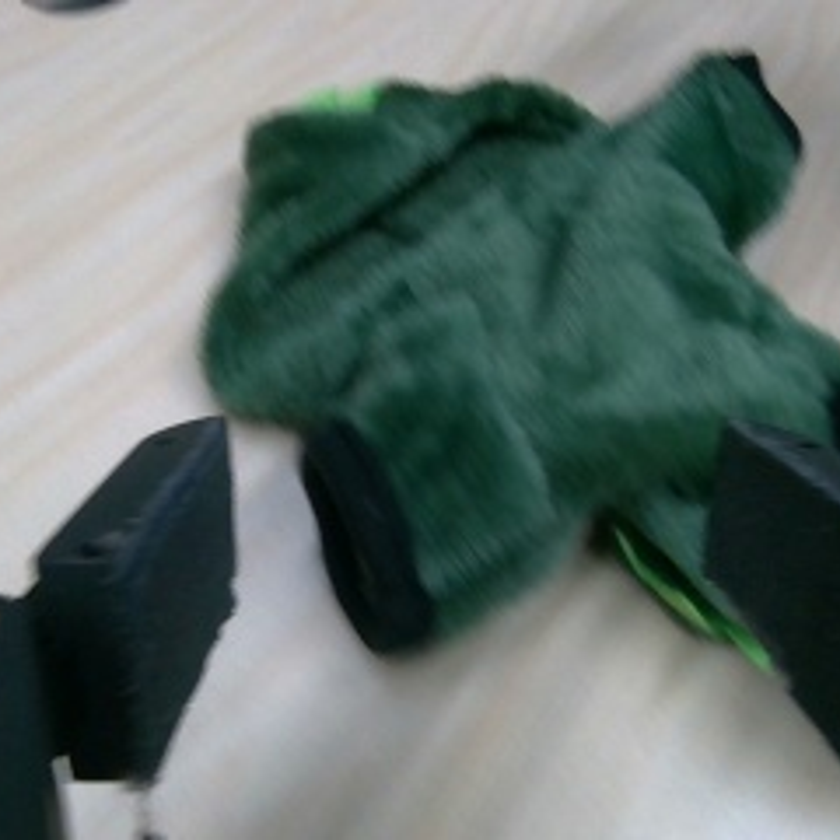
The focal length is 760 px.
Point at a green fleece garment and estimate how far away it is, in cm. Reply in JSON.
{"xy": [491, 302], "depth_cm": 17.3}
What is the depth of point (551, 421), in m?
0.158
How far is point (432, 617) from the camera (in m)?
0.157
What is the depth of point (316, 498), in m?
0.163
